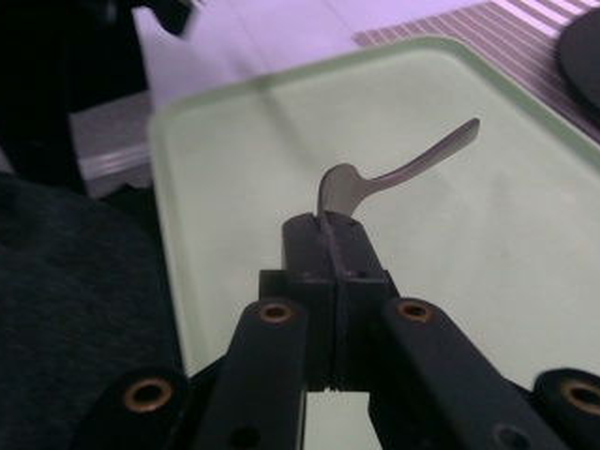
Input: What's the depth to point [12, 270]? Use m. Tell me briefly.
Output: 0.198 m.
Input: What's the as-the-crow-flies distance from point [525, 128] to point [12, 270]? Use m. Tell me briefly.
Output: Somewhere around 0.324 m.
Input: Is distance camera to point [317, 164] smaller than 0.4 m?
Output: Yes.
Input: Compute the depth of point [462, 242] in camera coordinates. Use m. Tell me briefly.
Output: Approximately 0.230 m.
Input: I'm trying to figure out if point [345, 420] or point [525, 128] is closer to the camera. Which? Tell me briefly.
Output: Should be point [345, 420].
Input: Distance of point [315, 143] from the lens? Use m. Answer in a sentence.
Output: It's 0.291 m away.
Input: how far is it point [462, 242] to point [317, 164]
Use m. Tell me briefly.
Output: Somewhere around 0.105 m.
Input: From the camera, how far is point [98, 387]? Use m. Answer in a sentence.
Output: It's about 0.175 m away.
